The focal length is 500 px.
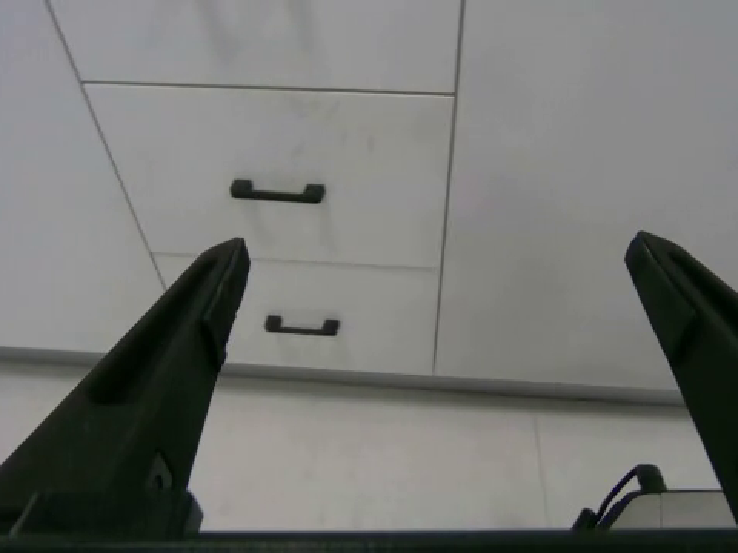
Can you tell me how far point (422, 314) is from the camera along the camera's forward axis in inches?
25.49

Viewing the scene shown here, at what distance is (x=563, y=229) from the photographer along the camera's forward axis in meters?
0.541

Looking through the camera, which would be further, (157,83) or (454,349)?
(454,349)

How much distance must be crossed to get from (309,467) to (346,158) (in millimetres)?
453

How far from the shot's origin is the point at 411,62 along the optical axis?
458 mm

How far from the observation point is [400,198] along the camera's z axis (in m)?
0.546

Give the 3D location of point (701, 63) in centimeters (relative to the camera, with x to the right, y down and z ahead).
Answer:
(29.0, -18.6, 41.9)

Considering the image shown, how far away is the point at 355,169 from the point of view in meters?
0.533

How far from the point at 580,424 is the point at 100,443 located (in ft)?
2.606

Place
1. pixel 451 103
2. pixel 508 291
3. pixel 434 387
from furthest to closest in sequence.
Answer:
pixel 434 387 > pixel 508 291 > pixel 451 103

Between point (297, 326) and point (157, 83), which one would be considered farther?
point (297, 326)

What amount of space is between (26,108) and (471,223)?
47.9 cm

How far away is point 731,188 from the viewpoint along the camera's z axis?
0.486 m

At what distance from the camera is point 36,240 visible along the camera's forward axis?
2.174ft

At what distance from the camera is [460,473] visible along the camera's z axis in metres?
0.709

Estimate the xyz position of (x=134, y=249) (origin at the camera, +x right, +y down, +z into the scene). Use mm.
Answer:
(-288, -33, 646)

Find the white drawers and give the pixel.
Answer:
(277, 154)

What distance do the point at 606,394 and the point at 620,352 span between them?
152 millimetres
